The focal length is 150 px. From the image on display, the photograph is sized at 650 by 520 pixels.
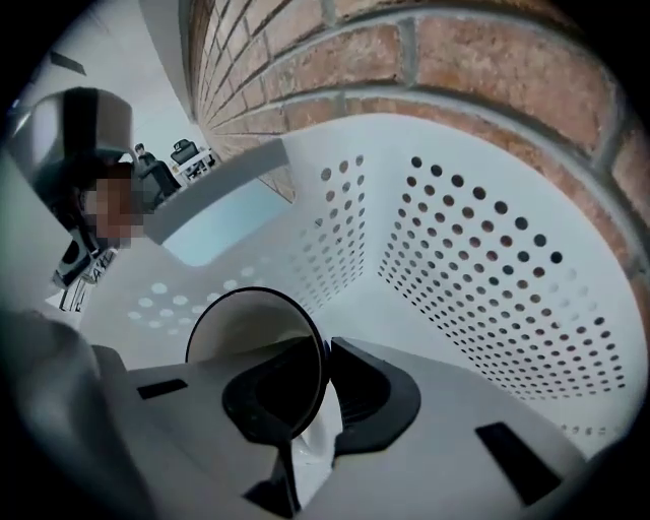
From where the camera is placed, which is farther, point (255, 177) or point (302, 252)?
point (302, 252)

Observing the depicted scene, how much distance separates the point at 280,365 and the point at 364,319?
0.16 m

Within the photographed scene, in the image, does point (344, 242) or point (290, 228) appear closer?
point (290, 228)

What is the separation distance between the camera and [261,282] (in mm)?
116

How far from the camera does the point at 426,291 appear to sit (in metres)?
0.15

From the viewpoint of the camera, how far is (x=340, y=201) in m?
0.11

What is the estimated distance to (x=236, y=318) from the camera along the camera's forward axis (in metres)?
0.12

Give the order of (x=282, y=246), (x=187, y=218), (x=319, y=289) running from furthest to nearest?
(x=319, y=289), (x=282, y=246), (x=187, y=218)

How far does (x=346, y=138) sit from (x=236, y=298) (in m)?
0.14

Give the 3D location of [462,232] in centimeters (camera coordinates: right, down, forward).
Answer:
(9.8, -2.3, 8.7)

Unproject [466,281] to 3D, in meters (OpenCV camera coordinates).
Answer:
(0.120, 0.015, 0.103)

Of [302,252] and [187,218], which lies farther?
[302,252]

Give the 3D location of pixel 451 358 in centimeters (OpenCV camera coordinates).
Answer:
(17.1, 12.8, 15.4)

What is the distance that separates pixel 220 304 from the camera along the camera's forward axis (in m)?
0.11

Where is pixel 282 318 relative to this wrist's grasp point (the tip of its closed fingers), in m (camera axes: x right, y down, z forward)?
(-0.029, -0.008, 0.015)

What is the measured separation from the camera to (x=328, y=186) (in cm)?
9.8

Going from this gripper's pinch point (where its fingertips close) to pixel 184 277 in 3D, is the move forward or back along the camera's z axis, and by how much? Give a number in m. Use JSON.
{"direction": "back", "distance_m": 0.036}

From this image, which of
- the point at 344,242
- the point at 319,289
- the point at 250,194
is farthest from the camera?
the point at 250,194

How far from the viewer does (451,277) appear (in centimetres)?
11.6

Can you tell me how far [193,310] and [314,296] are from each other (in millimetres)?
125

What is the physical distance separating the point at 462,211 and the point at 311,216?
0.11 m

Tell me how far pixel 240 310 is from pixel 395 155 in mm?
176

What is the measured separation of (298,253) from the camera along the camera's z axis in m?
0.12

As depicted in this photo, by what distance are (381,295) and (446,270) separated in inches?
4.37

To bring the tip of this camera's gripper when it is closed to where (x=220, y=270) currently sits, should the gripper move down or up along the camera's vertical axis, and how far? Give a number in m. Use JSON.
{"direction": "up", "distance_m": 0.049}

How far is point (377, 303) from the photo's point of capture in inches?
8.42

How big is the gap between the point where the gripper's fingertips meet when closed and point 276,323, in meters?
0.04
